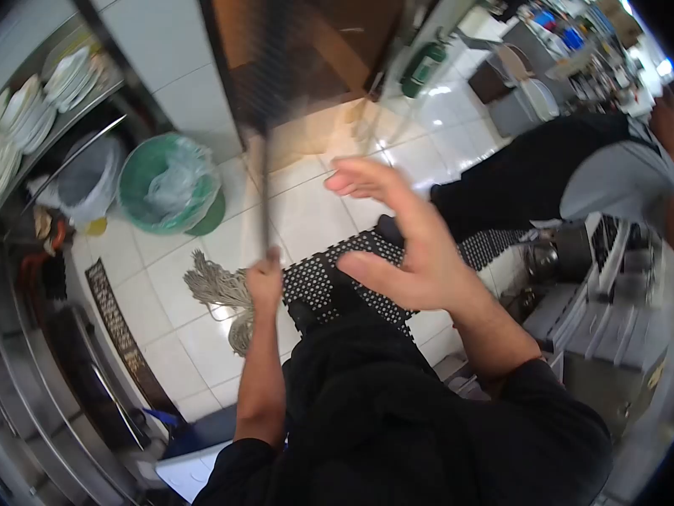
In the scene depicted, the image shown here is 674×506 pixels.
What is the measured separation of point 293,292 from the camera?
138.3 centimetres

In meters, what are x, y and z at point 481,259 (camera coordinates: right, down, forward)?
(1.039, 0.040, 1.646)

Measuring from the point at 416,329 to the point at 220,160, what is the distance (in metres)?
1.48

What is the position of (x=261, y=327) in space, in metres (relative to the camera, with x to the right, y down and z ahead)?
(-0.151, 0.150, 0.491)

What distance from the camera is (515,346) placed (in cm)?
25.7

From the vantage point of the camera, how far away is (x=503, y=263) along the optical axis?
167.0cm

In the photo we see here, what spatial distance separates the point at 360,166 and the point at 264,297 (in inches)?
15.54

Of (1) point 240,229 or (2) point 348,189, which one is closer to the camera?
(2) point 348,189

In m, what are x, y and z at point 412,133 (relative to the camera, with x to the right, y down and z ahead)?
(0.507, -0.780, 1.525)

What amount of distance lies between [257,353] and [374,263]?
0.38 m

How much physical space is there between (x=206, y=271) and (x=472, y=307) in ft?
4.34

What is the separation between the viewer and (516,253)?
168.1cm

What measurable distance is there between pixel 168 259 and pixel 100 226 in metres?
0.58

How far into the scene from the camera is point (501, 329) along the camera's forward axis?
245mm

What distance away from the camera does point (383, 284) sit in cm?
18.0

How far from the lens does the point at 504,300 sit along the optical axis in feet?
5.39

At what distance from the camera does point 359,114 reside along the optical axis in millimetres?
1403

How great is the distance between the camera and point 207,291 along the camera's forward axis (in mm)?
1239

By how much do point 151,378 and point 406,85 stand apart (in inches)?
94.69
